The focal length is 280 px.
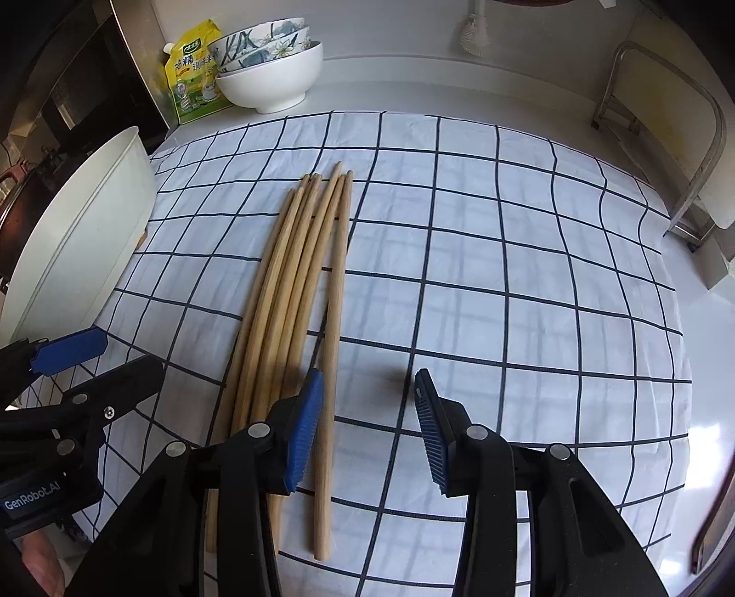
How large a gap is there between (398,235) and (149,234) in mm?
229

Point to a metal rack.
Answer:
(666, 138)

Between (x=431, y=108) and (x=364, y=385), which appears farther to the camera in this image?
(x=431, y=108)

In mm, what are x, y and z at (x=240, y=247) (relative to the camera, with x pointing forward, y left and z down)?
(172, 86, -44)

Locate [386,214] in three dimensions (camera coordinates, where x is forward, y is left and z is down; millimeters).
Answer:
(173, -11, -63)

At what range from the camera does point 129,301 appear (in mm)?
167

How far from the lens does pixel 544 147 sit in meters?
0.161

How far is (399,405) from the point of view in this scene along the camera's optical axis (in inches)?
4.92

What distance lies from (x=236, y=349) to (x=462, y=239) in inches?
5.69

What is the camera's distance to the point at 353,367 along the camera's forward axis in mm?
134

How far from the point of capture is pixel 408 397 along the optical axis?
126 mm

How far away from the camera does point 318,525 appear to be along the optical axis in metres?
0.101

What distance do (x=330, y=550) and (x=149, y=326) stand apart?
179mm

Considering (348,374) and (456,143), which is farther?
(456,143)

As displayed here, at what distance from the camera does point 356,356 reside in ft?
0.448

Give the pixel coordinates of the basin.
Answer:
[78, 230]

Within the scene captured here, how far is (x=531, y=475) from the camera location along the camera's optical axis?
63mm

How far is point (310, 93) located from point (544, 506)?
17.43 inches

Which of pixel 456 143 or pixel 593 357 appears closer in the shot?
pixel 593 357
